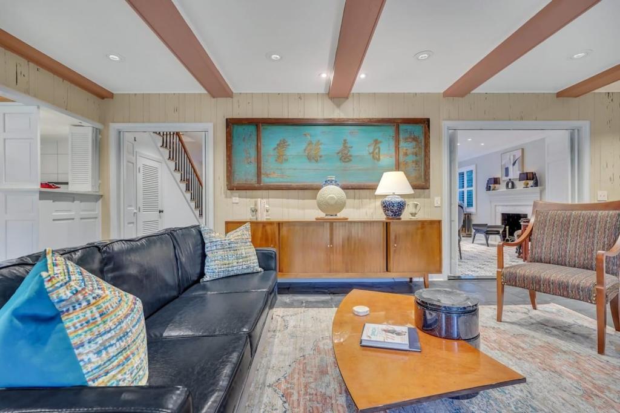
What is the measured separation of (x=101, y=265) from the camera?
4.16 ft

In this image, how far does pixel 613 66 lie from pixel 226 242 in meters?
4.22

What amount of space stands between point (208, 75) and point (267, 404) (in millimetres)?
2885

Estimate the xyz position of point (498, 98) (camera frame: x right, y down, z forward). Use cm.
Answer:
(240, -138, 352)

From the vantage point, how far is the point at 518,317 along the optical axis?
7.70 feet

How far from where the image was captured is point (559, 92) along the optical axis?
3.46 meters

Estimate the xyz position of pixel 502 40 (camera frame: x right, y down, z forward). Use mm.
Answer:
(1640, -1416, 2348)

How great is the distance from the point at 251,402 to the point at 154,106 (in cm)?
350

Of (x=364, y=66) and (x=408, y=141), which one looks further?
(x=408, y=141)

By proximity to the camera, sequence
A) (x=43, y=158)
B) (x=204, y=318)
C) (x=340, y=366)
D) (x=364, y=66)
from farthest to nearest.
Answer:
(x=43, y=158) > (x=364, y=66) > (x=204, y=318) > (x=340, y=366)

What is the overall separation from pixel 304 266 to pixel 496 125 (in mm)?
2988

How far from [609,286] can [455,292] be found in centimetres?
128

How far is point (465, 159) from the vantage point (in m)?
8.62

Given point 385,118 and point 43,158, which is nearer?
point 385,118

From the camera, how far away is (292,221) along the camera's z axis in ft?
9.93

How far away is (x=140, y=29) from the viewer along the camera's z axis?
2.23 metres

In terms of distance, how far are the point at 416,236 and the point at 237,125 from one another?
2524mm

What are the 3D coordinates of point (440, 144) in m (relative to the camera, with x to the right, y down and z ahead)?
(1.66, -0.78, 3.51)

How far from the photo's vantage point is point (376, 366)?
1.04 metres

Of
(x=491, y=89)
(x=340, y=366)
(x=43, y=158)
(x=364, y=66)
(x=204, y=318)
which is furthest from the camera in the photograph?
(x=43, y=158)

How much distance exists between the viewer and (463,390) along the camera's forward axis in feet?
2.95

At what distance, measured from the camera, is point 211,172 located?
3465 mm

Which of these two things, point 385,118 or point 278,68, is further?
point 385,118
